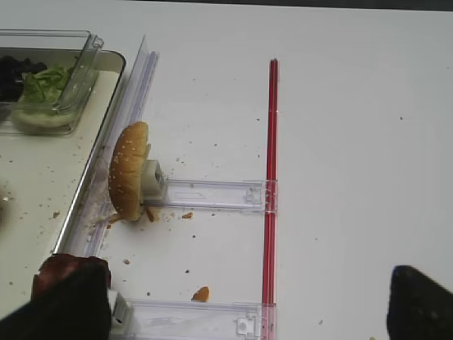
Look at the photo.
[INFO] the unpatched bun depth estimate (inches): 13.2
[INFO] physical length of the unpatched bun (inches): 3.4
